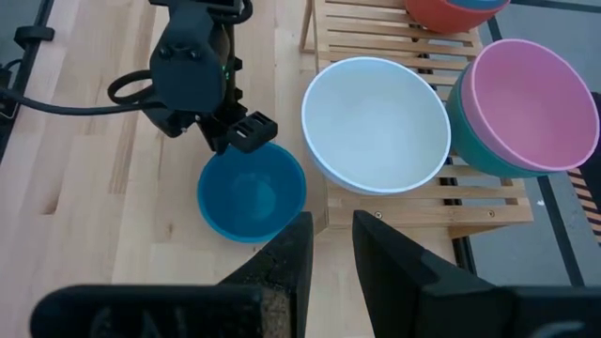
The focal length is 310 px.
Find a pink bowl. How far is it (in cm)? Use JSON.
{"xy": [531, 89], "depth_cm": 35.2}
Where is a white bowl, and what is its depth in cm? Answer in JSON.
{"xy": [377, 122], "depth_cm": 34.8}
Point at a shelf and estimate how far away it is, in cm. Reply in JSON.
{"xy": [362, 27], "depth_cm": 43.8}
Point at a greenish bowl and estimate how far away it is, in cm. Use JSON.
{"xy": [469, 141], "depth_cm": 31.4}
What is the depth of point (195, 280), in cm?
44.1
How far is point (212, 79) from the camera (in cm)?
25.8
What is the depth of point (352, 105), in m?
0.344
